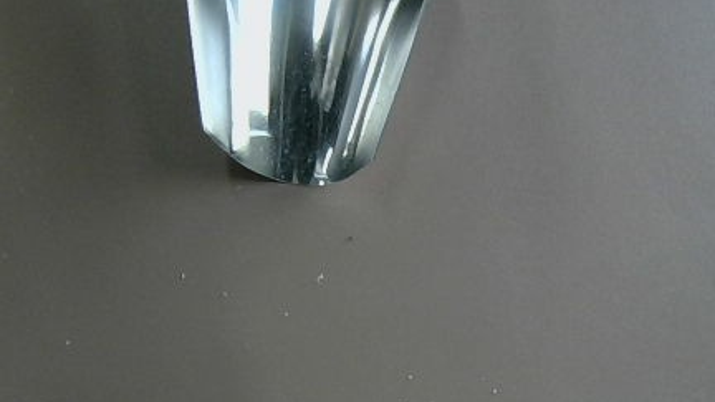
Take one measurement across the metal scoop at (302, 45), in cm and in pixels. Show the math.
Actual size ≈ 8.3 cm
Edges: (192, 45), (411, 45)
Size in the image = 411 − 192 = 219 px
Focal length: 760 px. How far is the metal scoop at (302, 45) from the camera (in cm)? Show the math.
Depth = focal length × actual size / size in the image = 760 × 8.3 / 219 = 28.8 cm
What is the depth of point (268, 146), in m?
0.307
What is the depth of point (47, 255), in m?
0.314
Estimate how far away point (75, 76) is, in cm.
31.4
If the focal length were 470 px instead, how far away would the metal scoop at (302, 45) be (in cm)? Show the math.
Depth = focal length × actual size / size in the image = 470 × 8.3 / 219 = 17.8 cm
